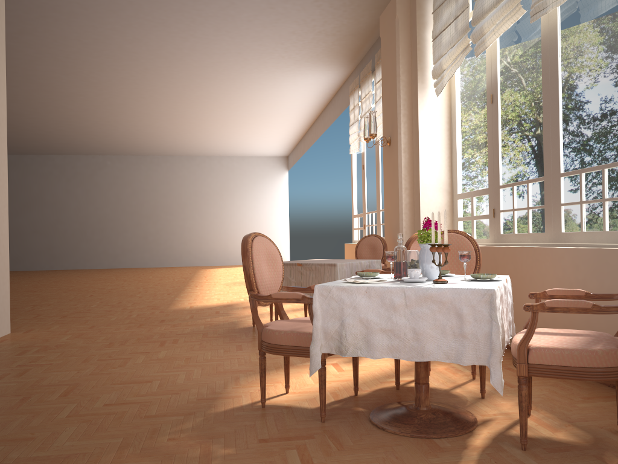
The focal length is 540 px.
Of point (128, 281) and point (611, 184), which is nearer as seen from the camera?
point (611, 184)

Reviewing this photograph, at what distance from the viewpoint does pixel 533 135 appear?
4.07 m

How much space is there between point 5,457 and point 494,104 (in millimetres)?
4276

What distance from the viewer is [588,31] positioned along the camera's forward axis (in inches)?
136

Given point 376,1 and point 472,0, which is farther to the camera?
point 376,1

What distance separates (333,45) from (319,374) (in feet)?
23.3

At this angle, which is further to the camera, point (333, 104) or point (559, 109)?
point (333, 104)

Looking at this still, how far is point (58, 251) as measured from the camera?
18652 millimetres

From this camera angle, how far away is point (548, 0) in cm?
354

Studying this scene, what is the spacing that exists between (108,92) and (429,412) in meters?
10.4

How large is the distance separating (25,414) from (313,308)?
1.66m

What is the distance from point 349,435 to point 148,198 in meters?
17.9

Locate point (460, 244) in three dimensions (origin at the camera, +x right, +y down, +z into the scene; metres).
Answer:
(0.96, 0.04, 3.39)

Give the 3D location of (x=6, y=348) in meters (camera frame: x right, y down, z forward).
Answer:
(-2.58, 0.94, 4.57)

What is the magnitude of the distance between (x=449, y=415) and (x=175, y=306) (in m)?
5.44

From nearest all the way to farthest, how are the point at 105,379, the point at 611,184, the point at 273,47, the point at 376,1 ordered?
the point at 611,184 → the point at 105,379 → the point at 376,1 → the point at 273,47

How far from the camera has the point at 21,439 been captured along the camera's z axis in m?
2.43

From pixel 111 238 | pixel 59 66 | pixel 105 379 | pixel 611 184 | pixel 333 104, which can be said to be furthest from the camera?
pixel 111 238

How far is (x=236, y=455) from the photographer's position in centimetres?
221

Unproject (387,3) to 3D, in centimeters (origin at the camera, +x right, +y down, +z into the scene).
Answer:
(105, -312, 711)

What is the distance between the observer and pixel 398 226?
5693 mm

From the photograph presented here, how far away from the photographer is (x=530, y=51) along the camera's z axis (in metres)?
4.09

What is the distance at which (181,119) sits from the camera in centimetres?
1359
